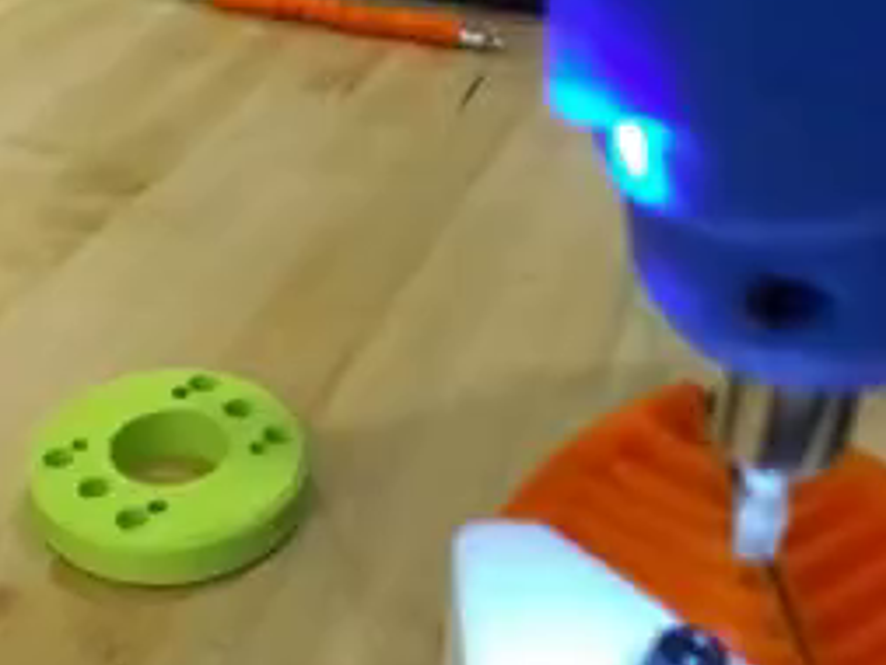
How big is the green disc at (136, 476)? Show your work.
Real size ≈ 8.3 cm
Endpoints: (33, 476), (306, 476)
Size in the image = 306 - 33 = 273 px
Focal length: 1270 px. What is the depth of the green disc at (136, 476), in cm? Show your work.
Depth = focal length * real size / size in the image = 1270 * 8.3 / 273 = 38.6 cm
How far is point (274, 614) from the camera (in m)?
0.38
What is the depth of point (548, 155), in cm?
62.3
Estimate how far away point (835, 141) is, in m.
0.08
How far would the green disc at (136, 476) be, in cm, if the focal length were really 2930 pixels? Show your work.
Depth = focal length * real size / size in the image = 2930 * 8.3 / 273 = 89.1 cm
